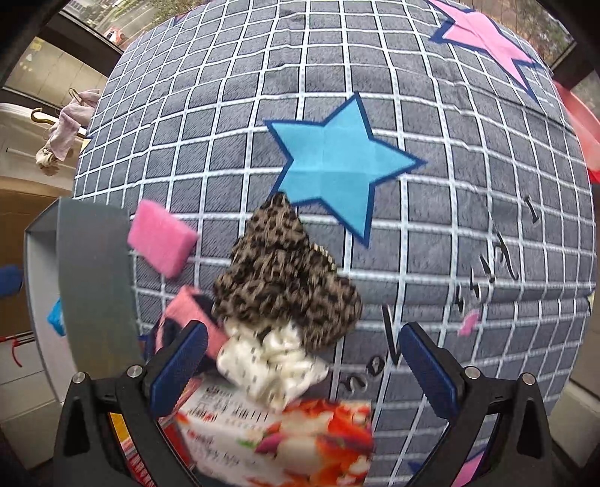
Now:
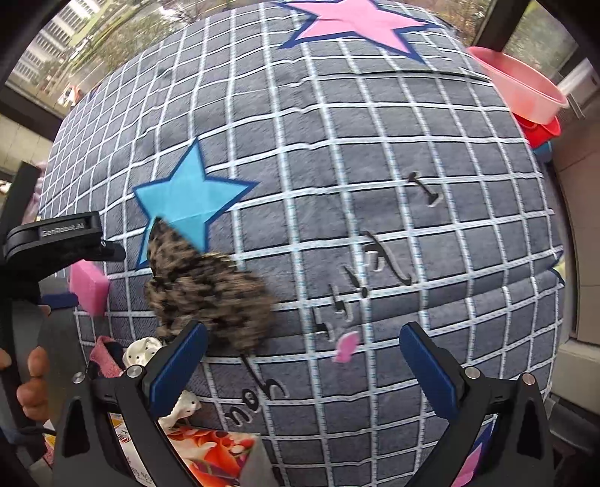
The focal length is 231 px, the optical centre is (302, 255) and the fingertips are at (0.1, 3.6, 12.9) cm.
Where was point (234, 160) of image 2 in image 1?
[401, 131]
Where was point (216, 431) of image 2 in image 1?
[325, 400]
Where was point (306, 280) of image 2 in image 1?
[458, 260]
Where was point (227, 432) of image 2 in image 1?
[337, 400]
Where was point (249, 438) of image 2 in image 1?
[364, 406]
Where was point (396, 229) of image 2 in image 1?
[514, 236]
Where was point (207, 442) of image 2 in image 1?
[323, 412]
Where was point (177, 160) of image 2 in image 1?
[333, 109]
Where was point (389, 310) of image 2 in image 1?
[501, 298]
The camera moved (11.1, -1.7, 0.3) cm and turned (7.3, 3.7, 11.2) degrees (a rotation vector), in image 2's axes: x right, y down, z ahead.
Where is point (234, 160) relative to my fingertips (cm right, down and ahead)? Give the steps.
Same point in image 1: (401, 131)
Lens distortion: too large to triangulate
Estimated depth ≈ 17.6 cm
Right of the camera ≈ -5.7 cm
Down from the camera ≈ -8.0 cm
From the fingertips = (right, down, depth) - fingertips = (-5.7, -8.0, 17.6) - (0.1, 3.6, 12.9) = (-5.8, -11.6, 4.7) cm
Would closing now pinch that exact spot? no
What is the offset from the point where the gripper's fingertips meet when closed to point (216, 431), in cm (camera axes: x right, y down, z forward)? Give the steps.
Same point in image 1: (325, 400)
Lens distortion: too large to triangulate
Estimated depth ≈ 15.1 cm
Right of the camera ≈ -7.7 cm
Down from the camera ≈ 15.8 cm
From the fingertips = (right, down, depth) - fingertips = (-7.7, 15.8, 15.1) - (0.1, 3.6, 12.9) = (-7.8, 12.2, 2.2) cm
Would closing now pinch that exact spot? no
